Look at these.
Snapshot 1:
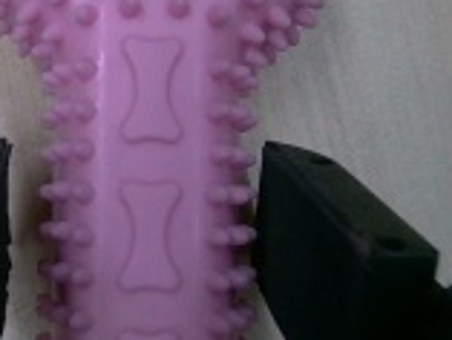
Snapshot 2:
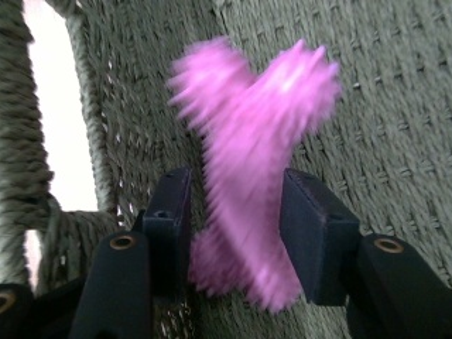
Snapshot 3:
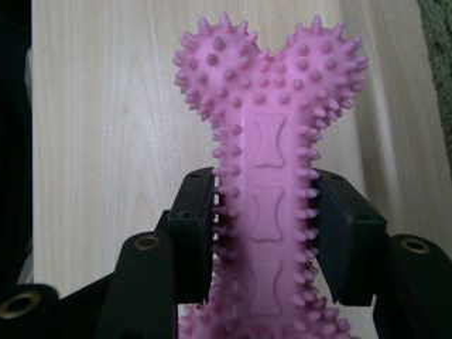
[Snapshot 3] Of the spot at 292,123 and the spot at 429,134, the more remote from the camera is the spot at 429,134.
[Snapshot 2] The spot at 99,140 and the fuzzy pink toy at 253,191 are 0.067 m apart.
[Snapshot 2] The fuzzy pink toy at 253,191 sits 0.136 m from the camera.
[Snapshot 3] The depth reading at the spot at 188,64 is 0.077 m.
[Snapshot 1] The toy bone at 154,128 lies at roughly 0.087 m from the camera.
